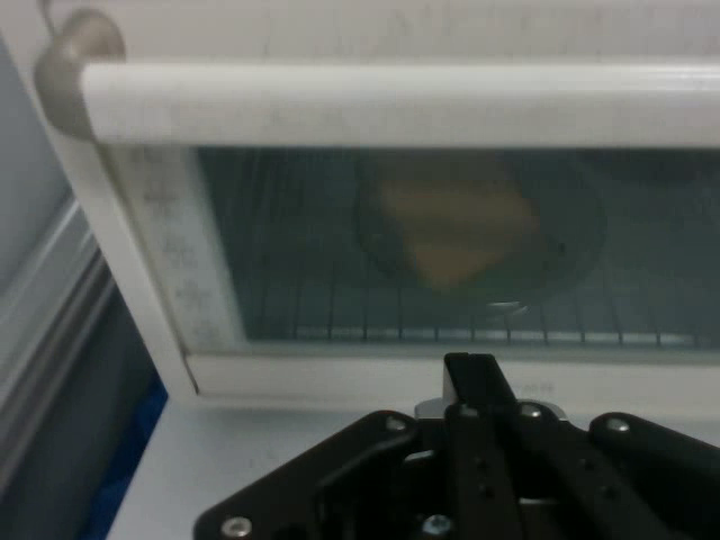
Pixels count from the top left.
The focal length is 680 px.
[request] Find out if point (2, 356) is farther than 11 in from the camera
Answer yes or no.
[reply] yes
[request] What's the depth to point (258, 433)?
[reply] approx. 17.8 in
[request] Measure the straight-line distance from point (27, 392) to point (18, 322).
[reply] approx. 2.2 in
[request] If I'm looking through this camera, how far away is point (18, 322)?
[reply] approx. 20.1 in
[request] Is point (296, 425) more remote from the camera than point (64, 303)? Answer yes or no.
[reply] no
